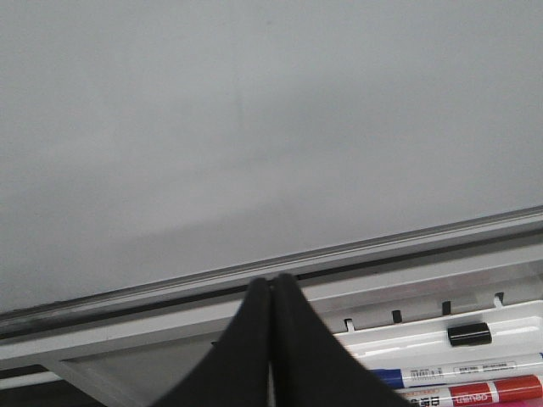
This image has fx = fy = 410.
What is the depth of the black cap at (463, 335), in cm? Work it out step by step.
Physical size ≈ 3.1 cm
Endpoints: (449, 338), (489, 332)
Size in the image = √((489 − 449)² + (338 − 332)²) = 40 px
Distance from the camera = focal length × physical size ÷ size in the image = 410 × 3.1 ÷ 40 = 31.8 cm
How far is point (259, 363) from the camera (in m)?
0.073
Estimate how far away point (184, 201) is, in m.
0.240
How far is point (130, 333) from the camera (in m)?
0.327
